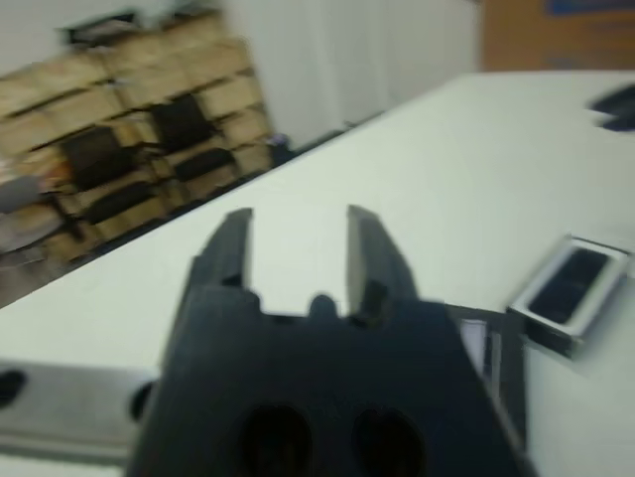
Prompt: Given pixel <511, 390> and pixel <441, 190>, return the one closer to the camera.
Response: pixel <511, 390>

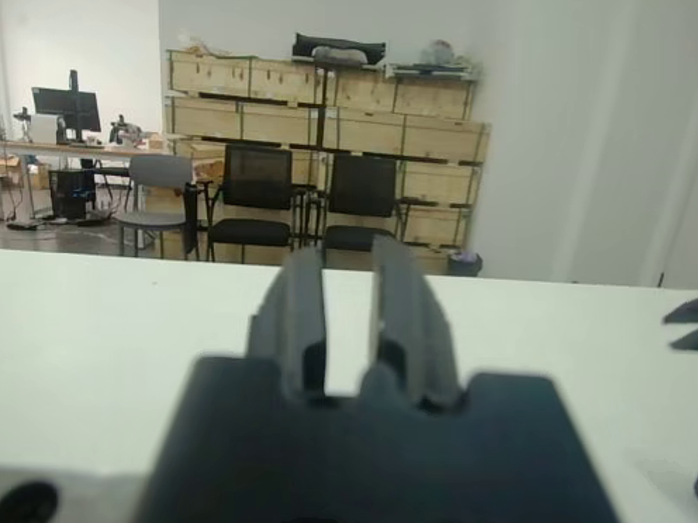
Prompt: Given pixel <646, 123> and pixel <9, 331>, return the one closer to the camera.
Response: pixel <9, 331>

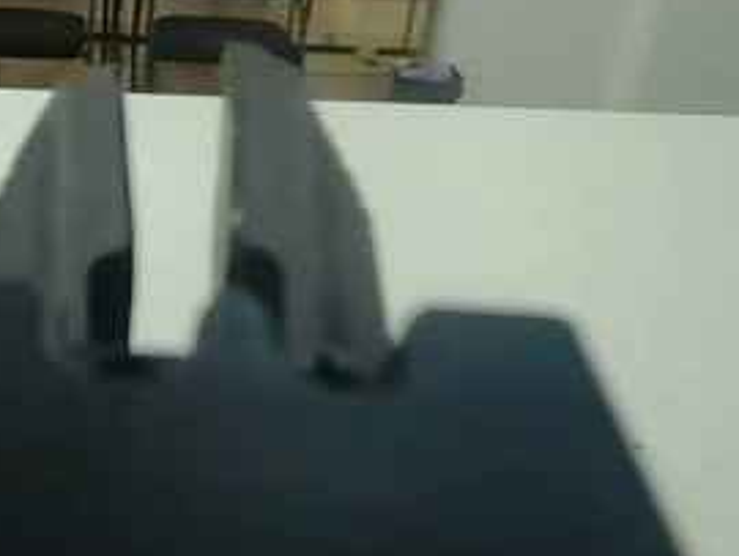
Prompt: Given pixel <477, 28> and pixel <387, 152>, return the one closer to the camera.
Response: pixel <387, 152>

